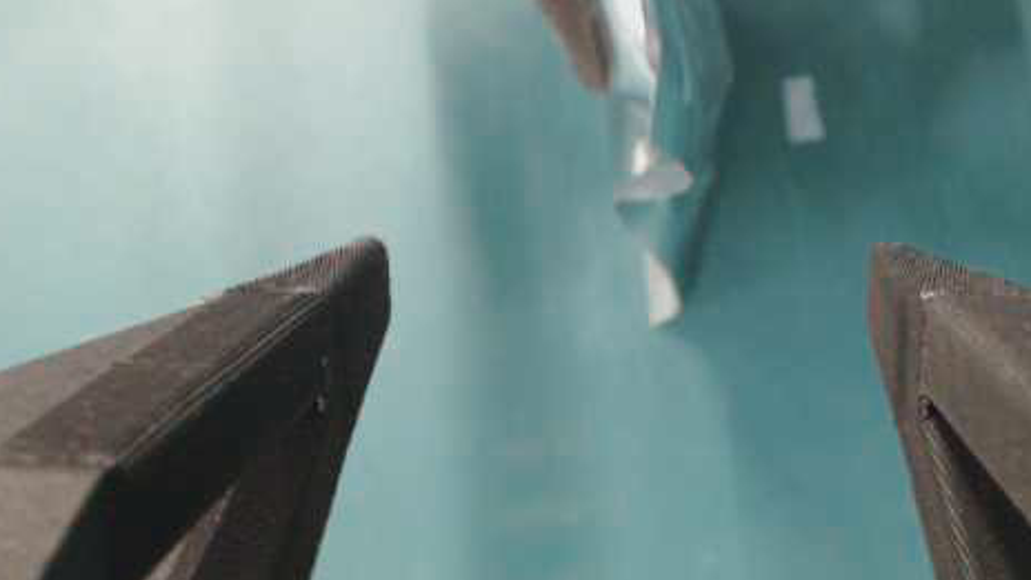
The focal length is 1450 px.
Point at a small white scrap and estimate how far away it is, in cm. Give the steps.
Location: (798, 90)
Opposite edges: (797, 75), (807, 141)
Span in the image = √((807 - 797)² + (141 - 75)²) = 67 px
Real span ≈ 1.9 cm
Distance from the camera = focal length × real span / span in the image = 1450 × 1.9 / 67 = 41.1 cm
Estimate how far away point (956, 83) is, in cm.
39.9
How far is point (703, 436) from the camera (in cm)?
37.2
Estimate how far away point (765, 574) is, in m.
0.36
